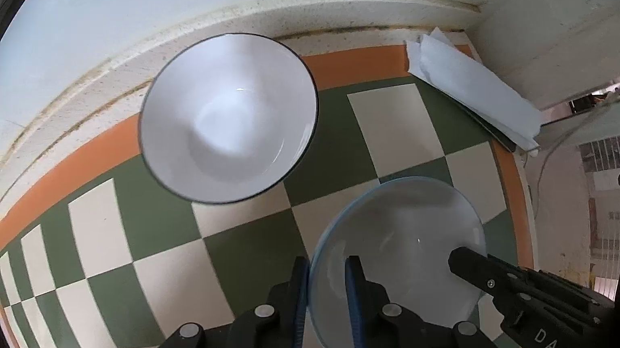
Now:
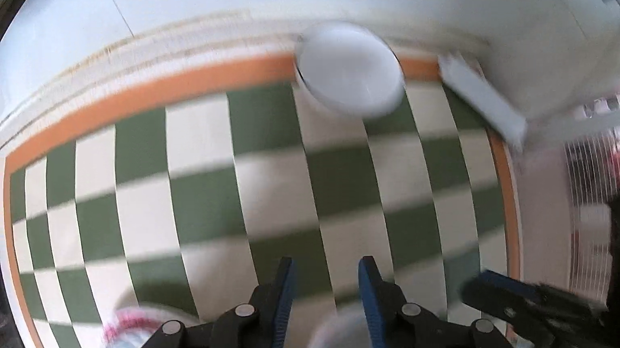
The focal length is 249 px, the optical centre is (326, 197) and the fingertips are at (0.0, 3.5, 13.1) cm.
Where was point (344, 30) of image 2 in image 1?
[208, 47]
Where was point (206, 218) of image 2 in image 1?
[128, 317]
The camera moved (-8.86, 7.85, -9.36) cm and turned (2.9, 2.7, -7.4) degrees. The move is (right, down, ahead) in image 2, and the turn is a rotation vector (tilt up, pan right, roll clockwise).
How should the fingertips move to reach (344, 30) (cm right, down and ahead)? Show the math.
In image 1: (208, 47)
Lens distortion: too large to triangulate
Depth ≈ 23.0 cm
Right of the camera ≈ 2.0 cm
Down from the camera ≈ -18.6 cm
Offset = (right, down, depth) − fingertips = (2.0, -18.6, 23.0) − (0.0, 3.5, 13.1) = (2.0, -22.1, 9.9) cm
Between the fingers? no
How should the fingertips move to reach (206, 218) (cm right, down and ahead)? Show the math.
In image 1: (128, 317)
Lens distortion: too large to triangulate
Depth ≈ 23.8 cm
Right of the camera ≈ -12.5 cm
Down from the camera ≈ 2.2 cm
Offset = (right, down, depth) − fingertips = (-12.5, 2.2, 23.8) − (0.0, 3.5, 13.1) = (-12.5, -1.3, 10.7) cm
Between the fingers? no
